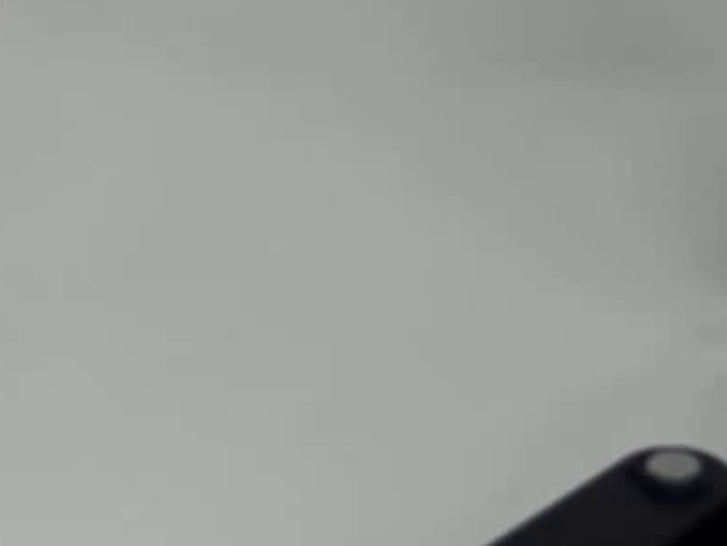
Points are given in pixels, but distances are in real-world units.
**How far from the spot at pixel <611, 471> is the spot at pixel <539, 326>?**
Going straight from the spot at pixel <539, 326> to the spot at pixel <611, 471> covers 5.6 cm.

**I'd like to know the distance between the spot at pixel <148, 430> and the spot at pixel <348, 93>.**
The spot at pixel <148, 430> and the spot at pixel <348, 93> are 5.8 cm apart.

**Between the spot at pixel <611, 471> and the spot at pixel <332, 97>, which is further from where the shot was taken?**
Comparing the spot at pixel <332, 97> with the spot at pixel <611, 471>, the object at greater depth is the spot at pixel <332, 97>.

